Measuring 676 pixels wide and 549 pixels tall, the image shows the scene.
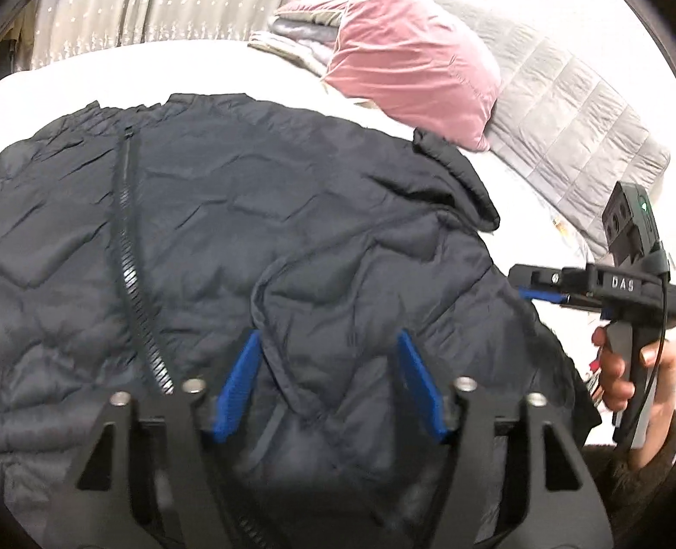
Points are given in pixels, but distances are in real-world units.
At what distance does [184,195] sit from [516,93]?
3.496 ft

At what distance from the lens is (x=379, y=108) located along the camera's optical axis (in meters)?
0.533

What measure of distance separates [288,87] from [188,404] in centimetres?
65.3

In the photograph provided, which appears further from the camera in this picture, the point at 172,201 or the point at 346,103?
the point at 346,103

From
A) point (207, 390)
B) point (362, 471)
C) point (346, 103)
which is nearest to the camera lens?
point (207, 390)

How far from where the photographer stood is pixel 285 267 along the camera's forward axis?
158mm

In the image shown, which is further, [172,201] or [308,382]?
[172,201]

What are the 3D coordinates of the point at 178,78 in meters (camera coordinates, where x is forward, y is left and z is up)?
(0.375, 0.338, 0.422)

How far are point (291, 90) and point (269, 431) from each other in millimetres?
624

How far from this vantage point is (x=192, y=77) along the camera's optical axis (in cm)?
39.6

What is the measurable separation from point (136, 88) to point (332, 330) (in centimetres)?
56.7

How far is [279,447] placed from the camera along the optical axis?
0.331 feet

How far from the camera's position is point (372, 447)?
11.1 cm

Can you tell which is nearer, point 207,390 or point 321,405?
point 207,390

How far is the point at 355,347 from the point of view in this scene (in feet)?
0.471

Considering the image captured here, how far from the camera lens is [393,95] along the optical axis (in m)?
0.501

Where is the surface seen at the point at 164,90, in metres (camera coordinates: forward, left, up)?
(0.321, 0.315, 0.338)

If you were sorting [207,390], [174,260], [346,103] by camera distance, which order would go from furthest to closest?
[346,103], [174,260], [207,390]

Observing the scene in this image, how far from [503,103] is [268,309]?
1.040 meters

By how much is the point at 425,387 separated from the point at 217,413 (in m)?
0.067

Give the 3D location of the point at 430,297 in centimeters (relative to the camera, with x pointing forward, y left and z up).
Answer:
(17.2, -6.3, -1.5)

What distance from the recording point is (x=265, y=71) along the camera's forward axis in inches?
21.42

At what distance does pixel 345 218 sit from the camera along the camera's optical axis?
19.1 cm
